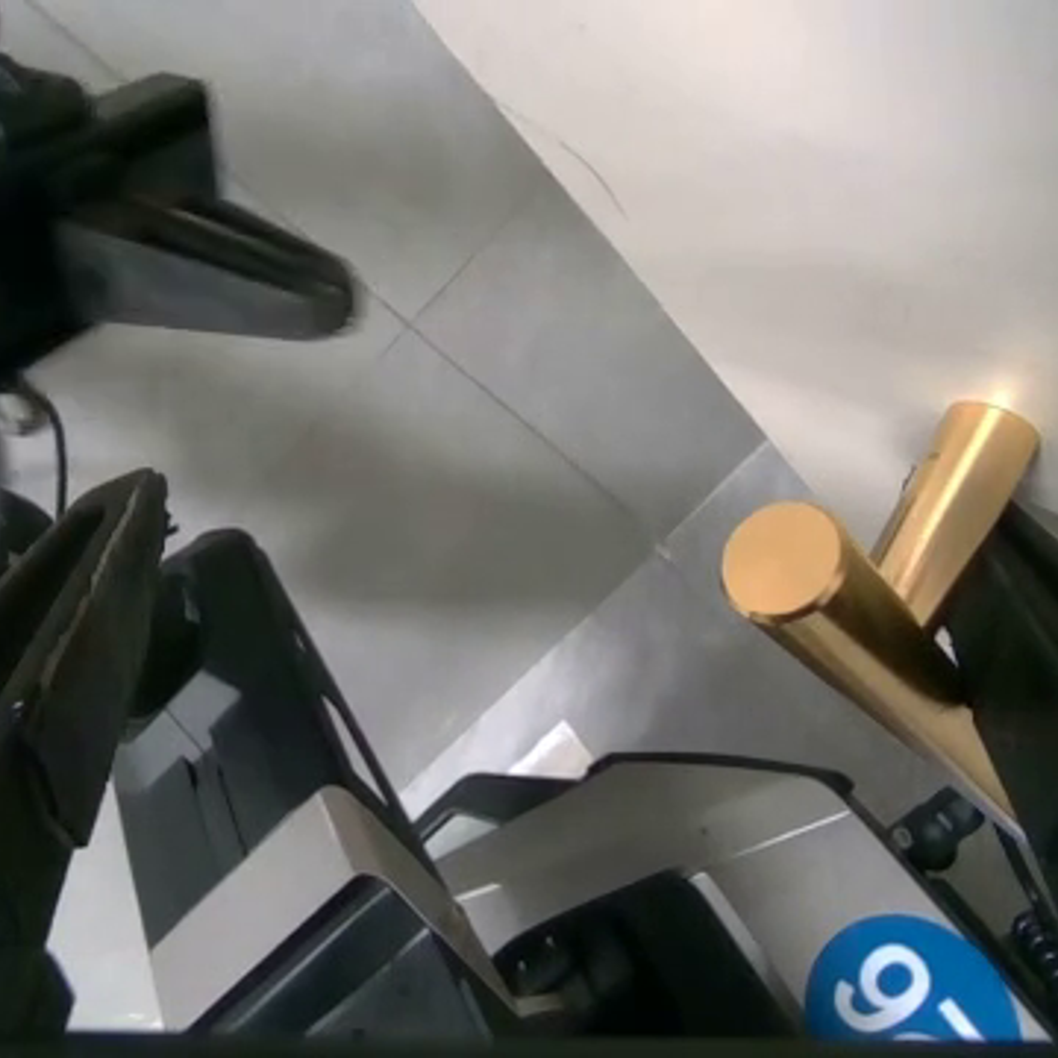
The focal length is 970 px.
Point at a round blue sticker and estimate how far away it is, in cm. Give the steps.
Location: (903, 983)
Endpoints: (809, 977), (1000, 977)
Size in the image = 1000 − 809 = 191 px
Physical size ≈ 9.0 cm
Depth = focal length × physical size ÷ size in the image = 970 × 9.0 ÷ 191 = 45.7 cm
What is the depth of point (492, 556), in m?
0.834
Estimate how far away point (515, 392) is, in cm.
73.1
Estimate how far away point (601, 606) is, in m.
0.926
